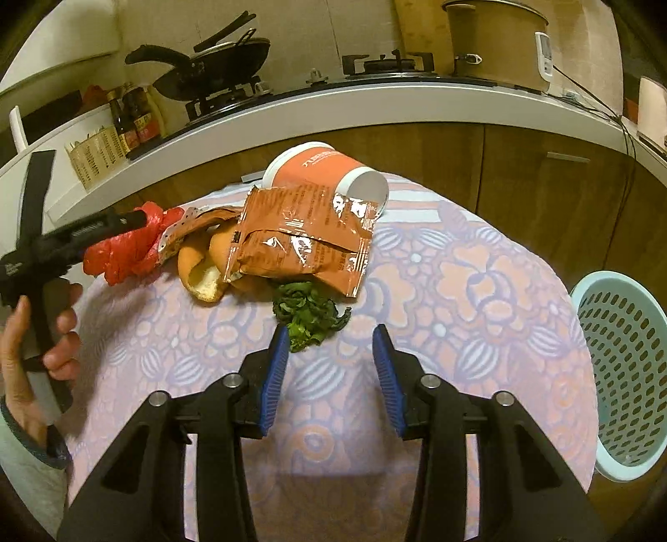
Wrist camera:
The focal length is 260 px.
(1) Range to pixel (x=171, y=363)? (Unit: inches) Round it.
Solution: ~6 in
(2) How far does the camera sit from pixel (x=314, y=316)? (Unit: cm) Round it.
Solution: ~16 cm
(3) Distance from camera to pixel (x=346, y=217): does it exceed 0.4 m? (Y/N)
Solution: N
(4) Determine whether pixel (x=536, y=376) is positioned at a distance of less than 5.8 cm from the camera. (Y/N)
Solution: N
